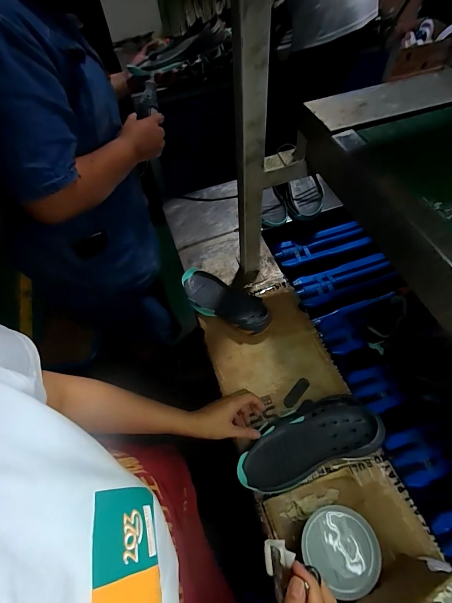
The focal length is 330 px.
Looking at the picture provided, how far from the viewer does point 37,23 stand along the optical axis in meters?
0.503

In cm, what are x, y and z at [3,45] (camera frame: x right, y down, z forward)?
(-30.6, -35.2, 45.3)

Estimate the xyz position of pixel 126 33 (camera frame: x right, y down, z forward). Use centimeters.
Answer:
(-50.8, -137.7, 168.9)

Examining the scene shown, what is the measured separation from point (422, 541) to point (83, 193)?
0.798 m

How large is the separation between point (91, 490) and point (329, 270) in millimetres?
802

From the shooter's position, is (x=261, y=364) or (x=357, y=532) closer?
(x=357, y=532)

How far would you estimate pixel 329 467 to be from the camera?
596 millimetres

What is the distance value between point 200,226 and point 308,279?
34.4cm

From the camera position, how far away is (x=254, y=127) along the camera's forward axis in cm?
52.6

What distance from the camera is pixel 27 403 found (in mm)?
233

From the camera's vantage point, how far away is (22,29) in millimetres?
468

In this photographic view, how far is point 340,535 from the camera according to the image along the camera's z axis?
504 millimetres

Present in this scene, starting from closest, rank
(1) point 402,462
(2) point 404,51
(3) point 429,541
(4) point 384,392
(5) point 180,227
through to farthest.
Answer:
(3) point 429,541 → (1) point 402,462 → (4) point 384,392 → (5) point 180,227 → (2) point 404,51

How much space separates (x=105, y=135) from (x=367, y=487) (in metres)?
0.839

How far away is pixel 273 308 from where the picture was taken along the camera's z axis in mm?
779

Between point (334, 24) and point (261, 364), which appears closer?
point (261, 364)

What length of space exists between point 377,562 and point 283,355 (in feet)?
1.205

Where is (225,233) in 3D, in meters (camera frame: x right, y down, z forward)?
(-0.002, -0.191, 0.931)

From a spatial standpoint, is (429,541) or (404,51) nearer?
(429,541)

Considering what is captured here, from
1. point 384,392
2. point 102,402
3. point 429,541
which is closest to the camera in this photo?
point 102,402

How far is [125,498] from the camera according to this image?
0.851 feet

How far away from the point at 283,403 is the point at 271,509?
0.608 ft

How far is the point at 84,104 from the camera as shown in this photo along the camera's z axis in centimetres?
60.3
